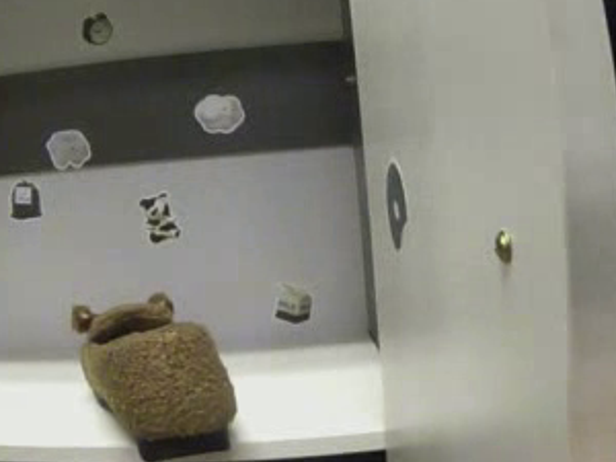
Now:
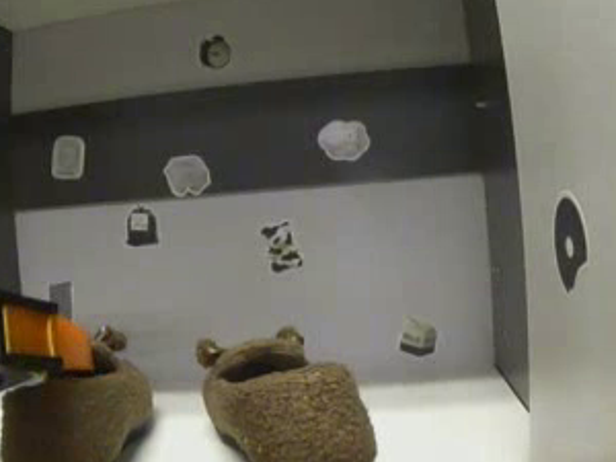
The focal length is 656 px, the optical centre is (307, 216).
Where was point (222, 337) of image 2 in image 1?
[94, 303]
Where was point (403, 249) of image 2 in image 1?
[276, 218]
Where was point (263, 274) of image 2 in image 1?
[143, 244]
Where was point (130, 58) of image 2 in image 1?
[15, 36]
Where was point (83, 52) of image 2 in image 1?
out of view
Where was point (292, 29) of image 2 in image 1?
[171, 7]
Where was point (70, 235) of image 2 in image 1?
out of view
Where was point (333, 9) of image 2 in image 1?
out of view
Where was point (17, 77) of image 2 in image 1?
out of view
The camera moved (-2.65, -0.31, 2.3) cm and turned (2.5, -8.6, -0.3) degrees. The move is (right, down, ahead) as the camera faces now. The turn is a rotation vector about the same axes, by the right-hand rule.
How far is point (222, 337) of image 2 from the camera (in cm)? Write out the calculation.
Same point in image 1: (94, 303)
Lens distortion: too large to triangulate
Estimated depth ≈ 66.3 cm
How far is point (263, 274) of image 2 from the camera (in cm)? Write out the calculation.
Same point in image 1: (143, 244)
Lens distortion: too large to triangulate
Estimated depth ≈ 66.1 cm
